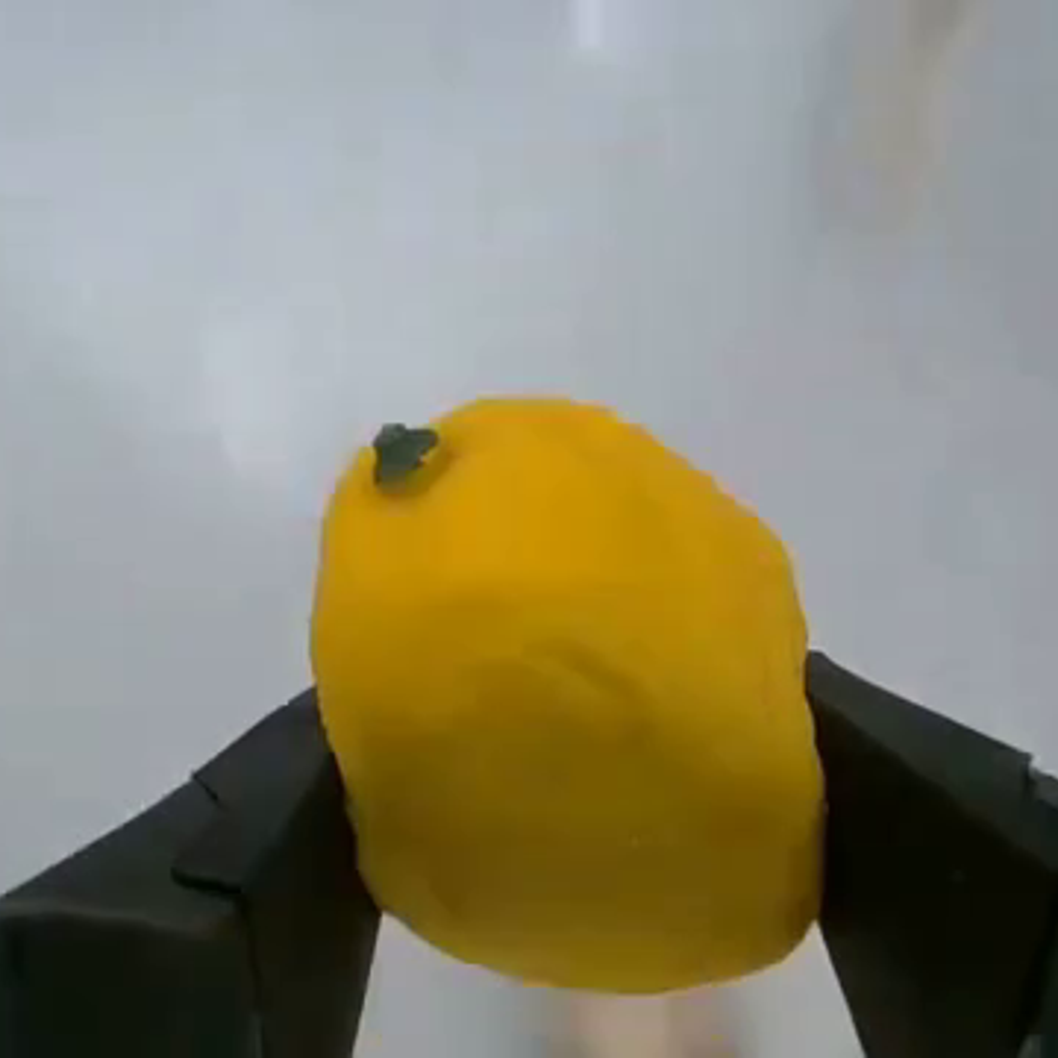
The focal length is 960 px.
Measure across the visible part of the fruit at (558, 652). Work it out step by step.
Physical size ≈ 5.2 cm
Edge pixels: (530, 401), (597, 988)
Size in pixels = √((597 - 530)² + (988 - 401)²) = 591 px
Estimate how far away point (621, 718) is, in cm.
7.0
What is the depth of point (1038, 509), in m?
0.28
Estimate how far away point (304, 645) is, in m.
0.25
